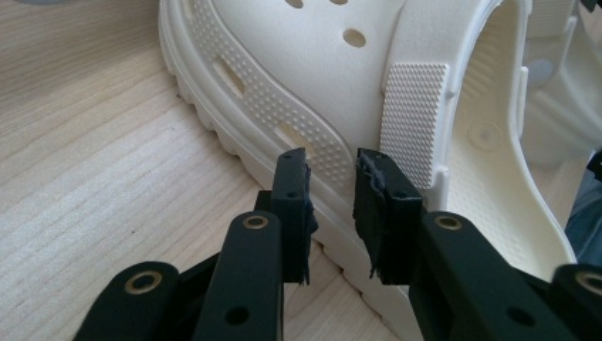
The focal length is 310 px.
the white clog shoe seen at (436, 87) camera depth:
0.080 m
